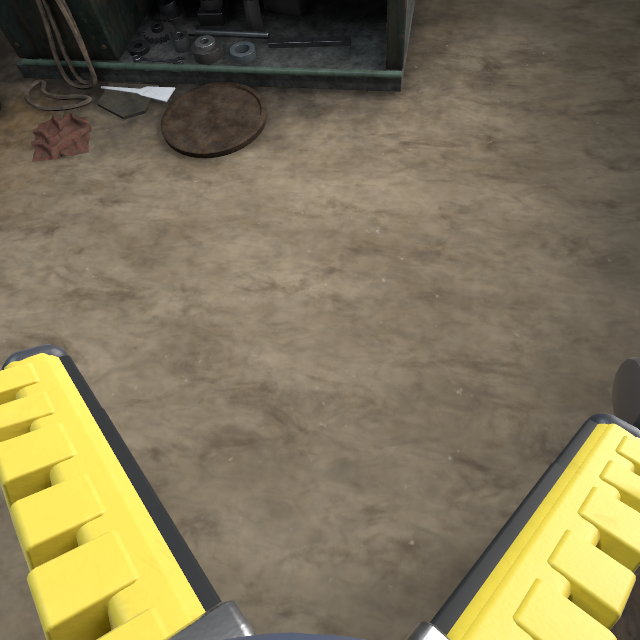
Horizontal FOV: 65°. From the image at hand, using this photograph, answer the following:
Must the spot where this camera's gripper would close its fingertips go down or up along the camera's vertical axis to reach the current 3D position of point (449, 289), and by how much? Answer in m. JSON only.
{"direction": "up", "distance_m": 0.103}

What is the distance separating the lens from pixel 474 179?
150.5cm

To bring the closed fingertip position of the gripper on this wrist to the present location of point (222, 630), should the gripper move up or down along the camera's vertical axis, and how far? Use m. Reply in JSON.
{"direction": "down", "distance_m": 0.018}

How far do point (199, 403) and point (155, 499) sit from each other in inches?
46.39

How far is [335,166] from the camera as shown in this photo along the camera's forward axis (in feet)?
5.195

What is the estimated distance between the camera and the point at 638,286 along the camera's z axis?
4.184ft

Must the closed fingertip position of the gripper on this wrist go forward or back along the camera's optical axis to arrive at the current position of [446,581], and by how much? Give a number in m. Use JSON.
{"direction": "forward", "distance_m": 0.863}

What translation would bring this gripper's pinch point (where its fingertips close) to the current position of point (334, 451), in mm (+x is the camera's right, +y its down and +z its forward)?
(31, 275, 1010)

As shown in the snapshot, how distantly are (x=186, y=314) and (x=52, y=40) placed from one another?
4.018 ft

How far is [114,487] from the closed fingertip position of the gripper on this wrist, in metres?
0.052

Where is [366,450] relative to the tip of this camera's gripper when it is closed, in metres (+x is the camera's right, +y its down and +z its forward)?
(0.103, 0.272, 1.005)

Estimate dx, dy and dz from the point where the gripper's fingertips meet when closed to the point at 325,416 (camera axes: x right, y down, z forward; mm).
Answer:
(11, 204, 1054)

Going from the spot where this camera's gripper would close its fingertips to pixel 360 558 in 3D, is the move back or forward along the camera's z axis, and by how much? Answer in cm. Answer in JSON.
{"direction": "forward", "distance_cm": 89.7}

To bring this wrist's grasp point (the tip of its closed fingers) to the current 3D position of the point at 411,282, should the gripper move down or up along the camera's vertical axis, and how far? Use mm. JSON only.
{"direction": "up", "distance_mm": 123}

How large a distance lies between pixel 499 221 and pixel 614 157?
1.435 feet

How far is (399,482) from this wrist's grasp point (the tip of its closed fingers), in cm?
103.4

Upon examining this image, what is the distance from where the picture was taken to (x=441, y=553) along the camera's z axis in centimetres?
100.9

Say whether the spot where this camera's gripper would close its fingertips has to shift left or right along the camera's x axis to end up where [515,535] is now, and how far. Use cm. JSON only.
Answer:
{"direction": "right", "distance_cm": 3.2}

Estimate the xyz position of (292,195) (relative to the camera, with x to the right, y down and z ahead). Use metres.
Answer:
(-0.085, -0.383, 1.537)

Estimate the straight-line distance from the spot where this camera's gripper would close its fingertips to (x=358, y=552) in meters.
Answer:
1.013
